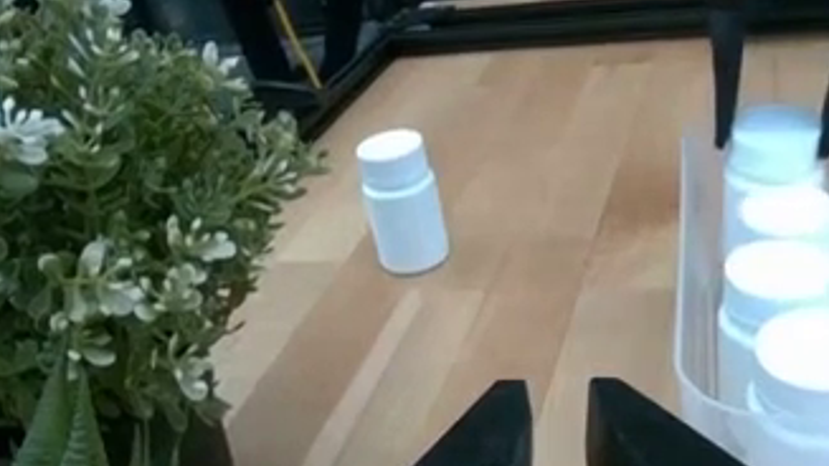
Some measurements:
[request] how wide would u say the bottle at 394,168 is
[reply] 40 millimeters
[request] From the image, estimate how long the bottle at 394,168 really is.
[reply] 78 millimeters
